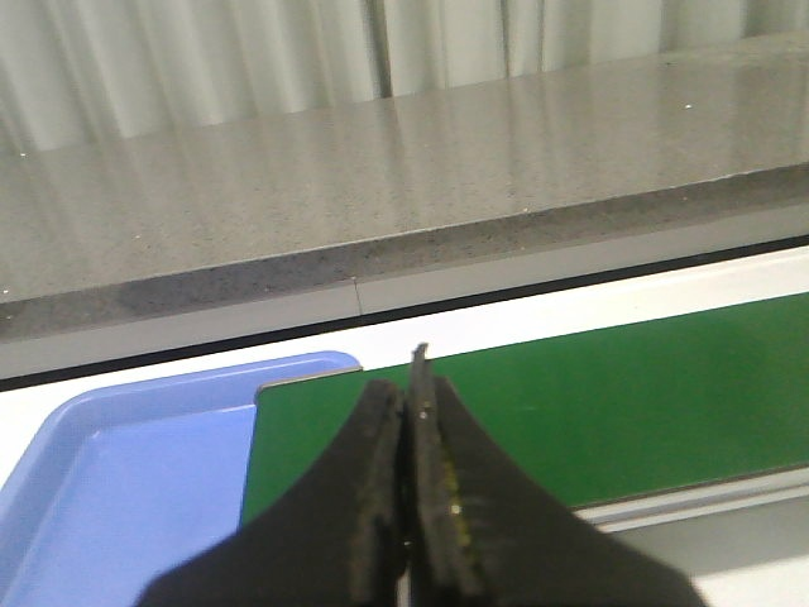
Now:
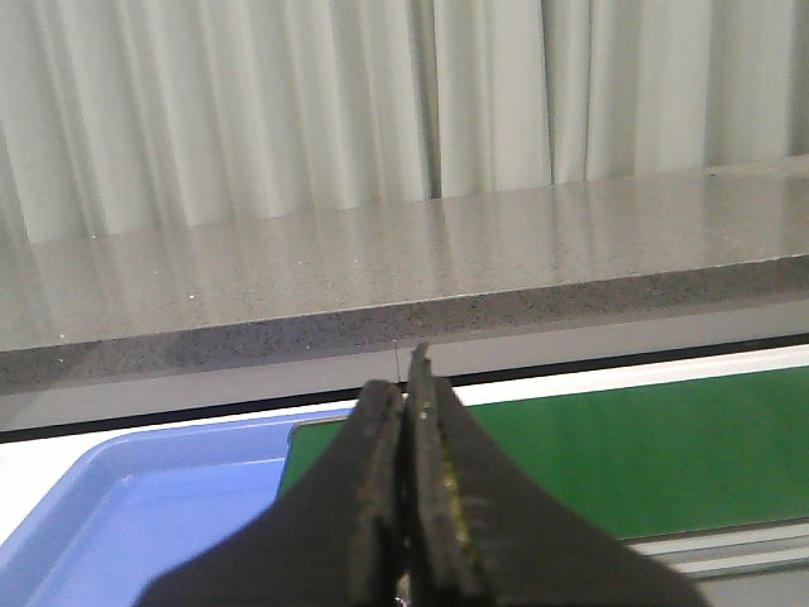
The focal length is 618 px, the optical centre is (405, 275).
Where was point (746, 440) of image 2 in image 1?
[694, 388]
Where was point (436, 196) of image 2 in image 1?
[387, 95]
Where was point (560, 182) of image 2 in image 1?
[515, 75]
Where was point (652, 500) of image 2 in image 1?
[608, 457]
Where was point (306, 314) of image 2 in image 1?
[262, 257]
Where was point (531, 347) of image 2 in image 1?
[490, 274]
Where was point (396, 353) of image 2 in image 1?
[356, 288]
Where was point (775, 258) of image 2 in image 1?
[727, 176]
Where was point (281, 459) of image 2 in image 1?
[250, 410]
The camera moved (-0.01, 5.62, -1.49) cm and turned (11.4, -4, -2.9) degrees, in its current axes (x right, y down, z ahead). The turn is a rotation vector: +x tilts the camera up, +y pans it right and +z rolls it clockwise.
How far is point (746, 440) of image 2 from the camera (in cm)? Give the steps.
Same point in image 1: (694, 388)
Lens distortion: small
With the camera's turn undone = (694, 388) rotated by (-11.4, 4, 2.9) degrees = (759, 546)
Shift in y = 546 - 440 = 106 px
Pixels from centre = 546 - 275 = 271 px
Depth = (focal length * move down - pixels from centre * move ahead) / shift = (618 * 5.62 - 271 * (-1.49)) / 106 = (3473.16 - (-403.79)) / 106 = 3876.95 / 106 = 36.6 cm
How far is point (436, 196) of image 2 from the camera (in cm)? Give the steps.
Same point in image 1: (387, 95)
Lens distortion: small
With the camera's turn undone = (387, 95) rotated by (-11.4, 4, 2.9) degrees = (436, 223)
Shift in y = 223 - 196 = 27 px
Pixels from centre = 223 - 275 = -52 px
Depth = (focal length * move down - pixels from centre * move ahead) / shift = (618 * 5.62 - (-52) * (-1.49)) / 27 = (3473.16 - 77.48) / 27 = 3395.68 / 27 = 125.8 cm
